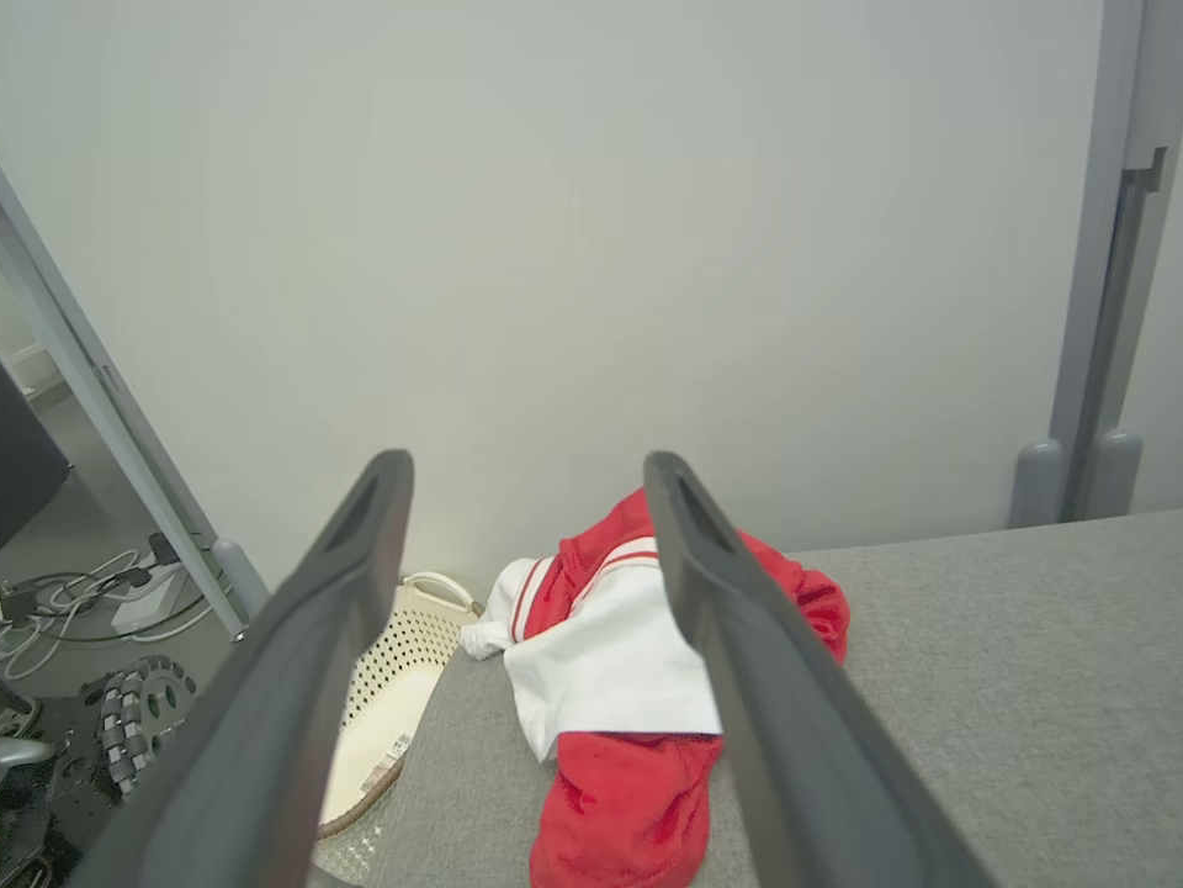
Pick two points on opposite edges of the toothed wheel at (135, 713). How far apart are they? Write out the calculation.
Real size ≈ 13.3 cm
Edges: (107, 755), (172, 661)
Size in the image = sqrt((172 - 107)^2 + (755 - 661)^2) = 114 px
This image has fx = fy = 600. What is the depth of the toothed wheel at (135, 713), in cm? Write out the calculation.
Distance = focal length * real size / size in the image = 600 * 13.3 / 114 = 70.0 cm
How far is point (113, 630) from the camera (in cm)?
104.0
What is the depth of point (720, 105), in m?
0.481
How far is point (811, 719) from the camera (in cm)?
5.9
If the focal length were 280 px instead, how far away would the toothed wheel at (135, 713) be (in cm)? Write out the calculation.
Distance = focal length * real size / size in the image = 280 * 13.3 / 114 = 32.7 cm
